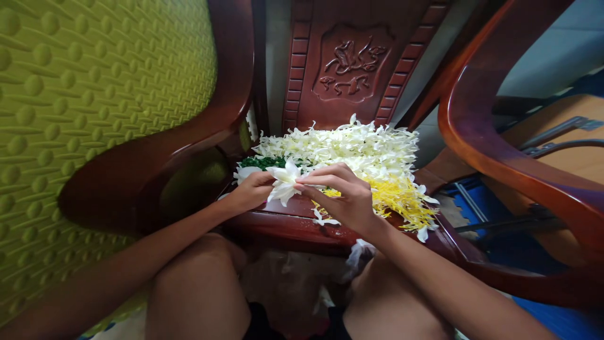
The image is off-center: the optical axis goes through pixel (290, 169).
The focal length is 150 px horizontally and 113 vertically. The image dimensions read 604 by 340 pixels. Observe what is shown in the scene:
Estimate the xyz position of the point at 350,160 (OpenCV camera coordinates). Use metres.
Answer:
(0.211, -0.041, 0.524)

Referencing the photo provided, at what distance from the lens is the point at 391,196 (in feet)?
1.284

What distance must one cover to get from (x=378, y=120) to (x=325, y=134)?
206mm

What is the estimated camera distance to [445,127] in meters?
0.426

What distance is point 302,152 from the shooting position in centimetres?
57.2

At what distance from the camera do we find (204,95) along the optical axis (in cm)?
46.0

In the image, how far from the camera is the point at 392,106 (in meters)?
0.517

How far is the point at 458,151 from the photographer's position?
1.240 feet

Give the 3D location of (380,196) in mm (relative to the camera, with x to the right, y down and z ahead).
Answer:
(238, 96, 395)

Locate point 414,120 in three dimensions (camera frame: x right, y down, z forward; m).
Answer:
(0.469, -0.244, 0.564)

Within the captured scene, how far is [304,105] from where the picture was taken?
1.824 ft

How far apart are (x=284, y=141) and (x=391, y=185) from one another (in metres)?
0.393

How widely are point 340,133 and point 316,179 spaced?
42.5 cm

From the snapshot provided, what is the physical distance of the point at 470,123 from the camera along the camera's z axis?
403mm

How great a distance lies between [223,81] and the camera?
47.3cm
